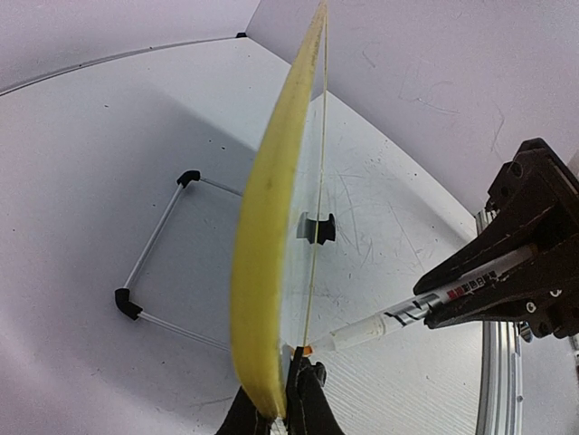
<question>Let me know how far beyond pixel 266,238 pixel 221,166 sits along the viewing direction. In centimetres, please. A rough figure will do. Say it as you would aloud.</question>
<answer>twenty-nine centimetres</answer>
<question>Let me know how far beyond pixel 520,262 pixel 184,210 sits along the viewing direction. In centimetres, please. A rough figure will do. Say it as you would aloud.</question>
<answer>eighteen centimetres</answer>
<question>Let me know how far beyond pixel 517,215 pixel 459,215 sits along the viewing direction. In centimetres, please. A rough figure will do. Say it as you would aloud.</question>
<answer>forty-nine centimetres</answer>
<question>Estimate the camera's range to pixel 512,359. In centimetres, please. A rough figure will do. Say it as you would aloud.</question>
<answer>thirty-six centimetres</answer>
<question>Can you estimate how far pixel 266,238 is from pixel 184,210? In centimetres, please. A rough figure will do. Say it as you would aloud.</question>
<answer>twenty-five centimetres</answer>
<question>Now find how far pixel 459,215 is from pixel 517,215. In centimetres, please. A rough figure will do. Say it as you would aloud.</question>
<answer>fifty-seven centimetres</answer>
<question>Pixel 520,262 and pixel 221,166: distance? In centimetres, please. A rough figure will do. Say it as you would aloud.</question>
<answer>thirty-one centimetres</answer>
